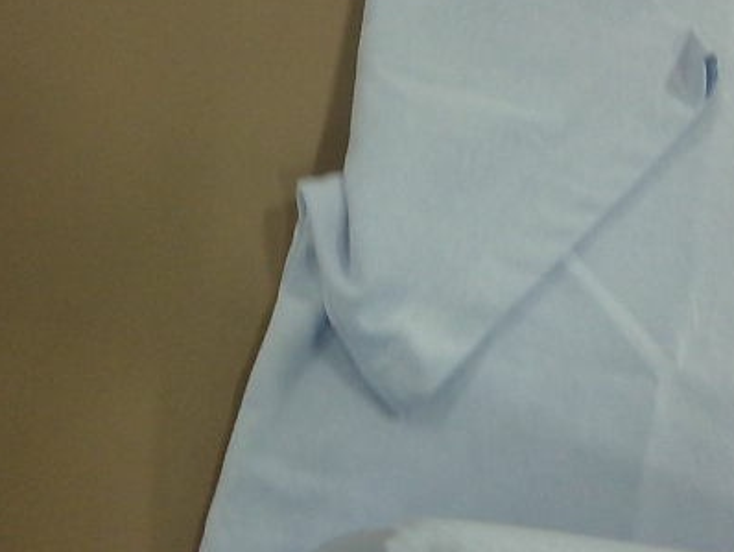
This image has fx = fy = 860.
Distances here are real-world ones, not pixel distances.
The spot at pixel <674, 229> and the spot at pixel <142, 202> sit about 19cm from each other.
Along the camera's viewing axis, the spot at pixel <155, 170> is 28cm out.
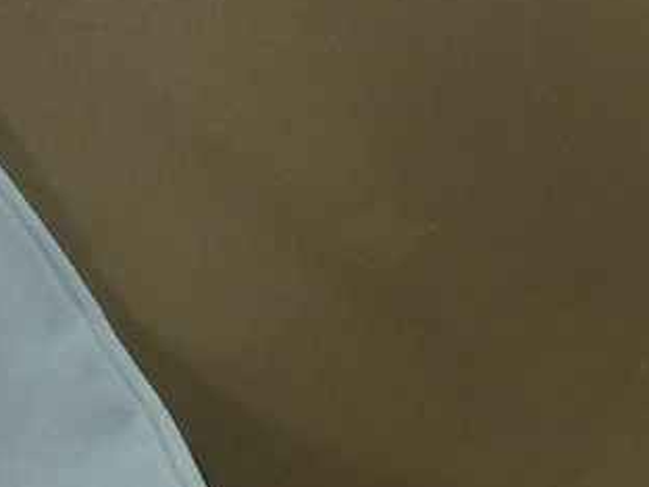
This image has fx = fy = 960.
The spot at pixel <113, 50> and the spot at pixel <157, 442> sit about 9cm from each other.
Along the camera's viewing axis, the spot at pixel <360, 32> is 23cm out.
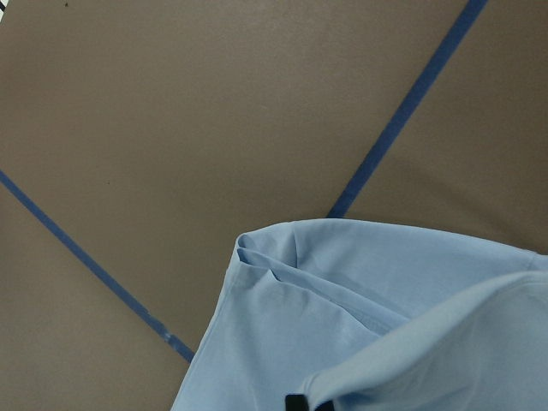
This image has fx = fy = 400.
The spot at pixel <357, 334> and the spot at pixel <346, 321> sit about 1cm from each other.
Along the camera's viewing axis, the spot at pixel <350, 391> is 19cm out.
